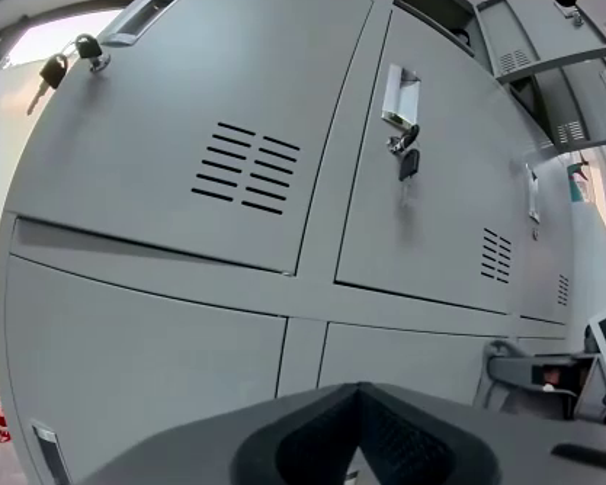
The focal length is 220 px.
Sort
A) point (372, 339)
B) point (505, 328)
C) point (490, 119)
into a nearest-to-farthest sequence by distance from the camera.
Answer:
point (372, 339), point (505, 328), point (490, 119)

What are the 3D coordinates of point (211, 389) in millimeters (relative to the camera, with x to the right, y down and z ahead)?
(-71, 101, 135)

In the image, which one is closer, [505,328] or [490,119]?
[505,328]

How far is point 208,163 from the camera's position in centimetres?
15.8

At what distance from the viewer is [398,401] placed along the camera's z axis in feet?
0.228

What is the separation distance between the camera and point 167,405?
0.417 feet

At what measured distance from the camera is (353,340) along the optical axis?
15.9cm

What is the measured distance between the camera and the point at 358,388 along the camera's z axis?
3.45 inches

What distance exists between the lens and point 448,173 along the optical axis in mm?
207

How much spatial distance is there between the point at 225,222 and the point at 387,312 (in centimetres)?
14.4

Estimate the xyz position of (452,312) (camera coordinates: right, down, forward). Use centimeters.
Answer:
(15.1, 6.9, 18.0)

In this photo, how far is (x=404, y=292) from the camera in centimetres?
17.4

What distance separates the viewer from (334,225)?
0.564 feet

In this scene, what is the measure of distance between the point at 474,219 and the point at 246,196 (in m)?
0.239

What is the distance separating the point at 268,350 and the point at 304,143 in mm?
163

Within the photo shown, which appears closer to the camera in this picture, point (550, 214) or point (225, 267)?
point (225, 267)

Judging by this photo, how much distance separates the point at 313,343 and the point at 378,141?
0.188 metres

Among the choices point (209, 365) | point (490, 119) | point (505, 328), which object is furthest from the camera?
point (490, 119)

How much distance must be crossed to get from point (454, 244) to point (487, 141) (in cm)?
18.9

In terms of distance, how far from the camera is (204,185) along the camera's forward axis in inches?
6.13

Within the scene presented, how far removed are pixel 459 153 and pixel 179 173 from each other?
28.5cm

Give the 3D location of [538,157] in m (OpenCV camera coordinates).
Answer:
(0.449, -0.199, 0.276)

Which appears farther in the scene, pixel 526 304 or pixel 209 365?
pixel 526 304
